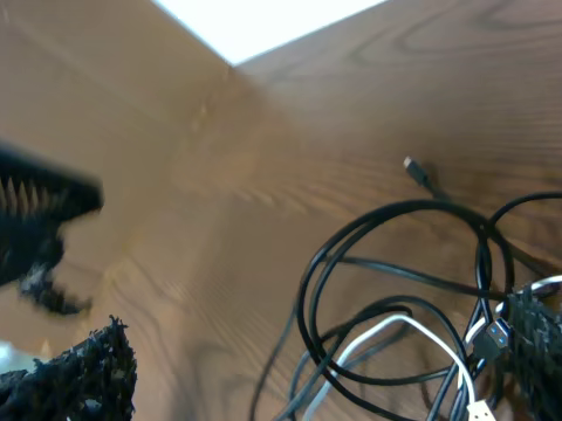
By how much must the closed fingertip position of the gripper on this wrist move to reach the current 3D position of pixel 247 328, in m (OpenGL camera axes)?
(-0.043, -0.099, -0.339)

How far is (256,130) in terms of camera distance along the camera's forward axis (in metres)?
0.673

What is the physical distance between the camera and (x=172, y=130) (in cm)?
93.1

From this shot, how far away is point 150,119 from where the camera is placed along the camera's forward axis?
0.900 meters

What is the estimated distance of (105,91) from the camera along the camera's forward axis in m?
0.845

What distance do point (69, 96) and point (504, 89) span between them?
81.1 cm

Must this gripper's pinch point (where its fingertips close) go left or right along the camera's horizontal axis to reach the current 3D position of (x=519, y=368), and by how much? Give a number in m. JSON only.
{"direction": "right", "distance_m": 0.043}

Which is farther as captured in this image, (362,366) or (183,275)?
(183,275)

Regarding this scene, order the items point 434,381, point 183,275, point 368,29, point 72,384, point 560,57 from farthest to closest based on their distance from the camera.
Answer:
point 183,275 → point 368,29 → point 560,57 → point 434,381 → point 72,384

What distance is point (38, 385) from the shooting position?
0.068 m

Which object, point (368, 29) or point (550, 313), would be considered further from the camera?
point (368, 29)

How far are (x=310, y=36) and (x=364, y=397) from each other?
24.34 inches

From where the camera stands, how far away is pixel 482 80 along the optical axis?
0.341m

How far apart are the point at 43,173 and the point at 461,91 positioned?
1.138ft

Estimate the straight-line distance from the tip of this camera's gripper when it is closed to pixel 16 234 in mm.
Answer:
105

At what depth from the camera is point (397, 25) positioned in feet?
1.615

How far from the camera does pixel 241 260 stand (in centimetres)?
51.0

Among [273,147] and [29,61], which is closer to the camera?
[273,147]

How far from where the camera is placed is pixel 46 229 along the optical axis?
137 mm

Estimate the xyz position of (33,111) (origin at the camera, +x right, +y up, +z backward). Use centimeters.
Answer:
(-49.1, 19.7, -78.2)

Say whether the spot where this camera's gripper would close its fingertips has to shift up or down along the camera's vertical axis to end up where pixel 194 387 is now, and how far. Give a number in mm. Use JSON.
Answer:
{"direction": "down", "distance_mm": 176}

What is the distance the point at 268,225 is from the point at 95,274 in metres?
0.572

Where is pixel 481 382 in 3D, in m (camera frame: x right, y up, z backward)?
(0.125, -0.107, -0.227)

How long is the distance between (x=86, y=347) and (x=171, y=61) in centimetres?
93.3

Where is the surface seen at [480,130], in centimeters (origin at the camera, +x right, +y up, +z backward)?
(17.3, 7.0, -31.7)

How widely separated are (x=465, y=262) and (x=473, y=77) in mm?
189

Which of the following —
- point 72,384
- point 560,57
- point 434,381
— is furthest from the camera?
point 560,57
